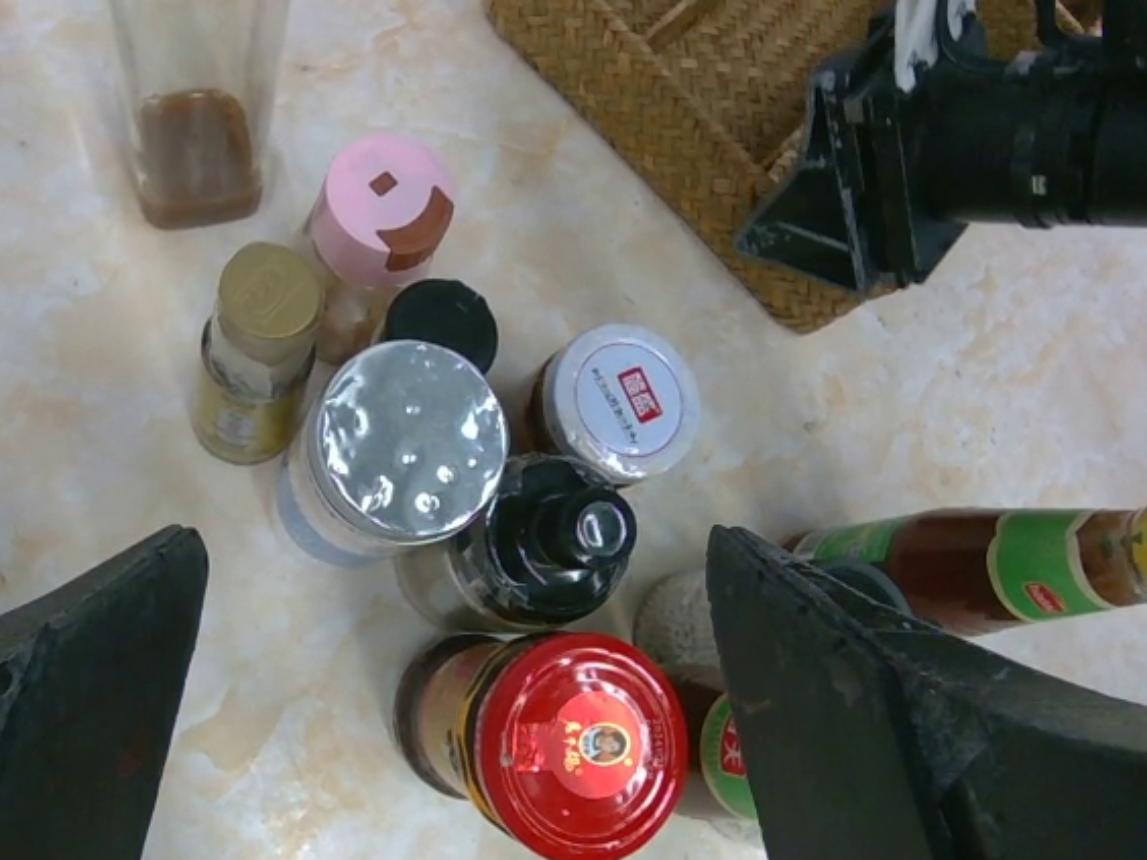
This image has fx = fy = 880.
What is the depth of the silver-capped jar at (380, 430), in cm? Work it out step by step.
True size ≈ 5.6 cm
Edge pixels: (356, 354), (417, 546)
Size in the image = √((417 − 356)² + (546 − 354)²) = 201 px
Distance = focal length × true size / size in the image = 880 × 5.6 / 201 = 24.5 cm
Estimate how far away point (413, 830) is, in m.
0.368
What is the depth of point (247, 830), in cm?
35.0
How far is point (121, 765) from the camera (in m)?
0.112
